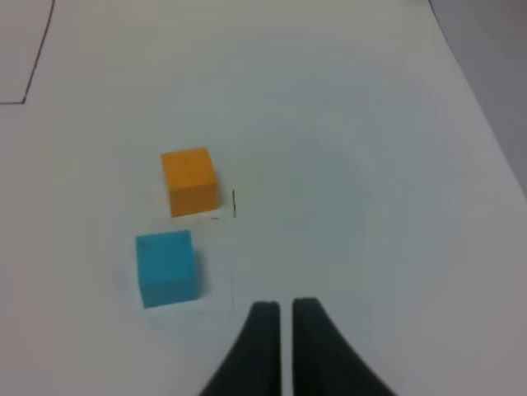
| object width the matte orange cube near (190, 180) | 1.6 in |
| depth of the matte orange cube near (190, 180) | 16.0 in |
